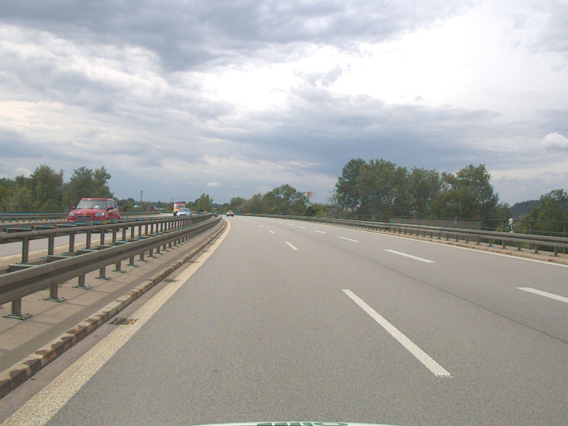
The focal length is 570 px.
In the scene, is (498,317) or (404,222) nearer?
(498,317)

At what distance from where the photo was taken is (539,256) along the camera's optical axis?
18926 mm

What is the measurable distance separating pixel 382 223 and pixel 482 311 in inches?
1368

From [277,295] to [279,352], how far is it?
4098 mm

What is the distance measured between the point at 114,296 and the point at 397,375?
5.35 meters

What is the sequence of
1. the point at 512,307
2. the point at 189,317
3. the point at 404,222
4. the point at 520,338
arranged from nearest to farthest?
the point at 520,338, the point at 189,317, the point at 512,307, the point at 404,222

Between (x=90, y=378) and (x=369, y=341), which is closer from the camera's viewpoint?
(x=90, y=378)

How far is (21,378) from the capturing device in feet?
16.2

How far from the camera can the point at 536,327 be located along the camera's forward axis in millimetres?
7581

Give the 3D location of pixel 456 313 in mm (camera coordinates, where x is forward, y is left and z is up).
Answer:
(8596, -2569, -1428)

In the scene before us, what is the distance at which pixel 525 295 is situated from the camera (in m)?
10.6

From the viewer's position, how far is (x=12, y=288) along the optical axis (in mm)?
5984

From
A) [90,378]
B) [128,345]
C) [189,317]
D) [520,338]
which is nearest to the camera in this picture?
[90,378]

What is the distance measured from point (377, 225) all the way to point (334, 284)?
35.1 meters

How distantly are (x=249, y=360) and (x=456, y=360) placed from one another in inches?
83.8

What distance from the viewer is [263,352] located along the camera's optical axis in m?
6.21

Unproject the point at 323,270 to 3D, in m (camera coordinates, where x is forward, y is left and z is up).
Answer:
(14.63, -1.00, -1.39)

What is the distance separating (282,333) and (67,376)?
107 inches

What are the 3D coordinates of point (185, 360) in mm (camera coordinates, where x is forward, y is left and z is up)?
(5797, 1002, -1427)

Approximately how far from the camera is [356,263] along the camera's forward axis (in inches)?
650

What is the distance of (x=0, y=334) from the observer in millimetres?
5968

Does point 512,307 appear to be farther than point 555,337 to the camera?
Yes

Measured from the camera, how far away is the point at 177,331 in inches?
287
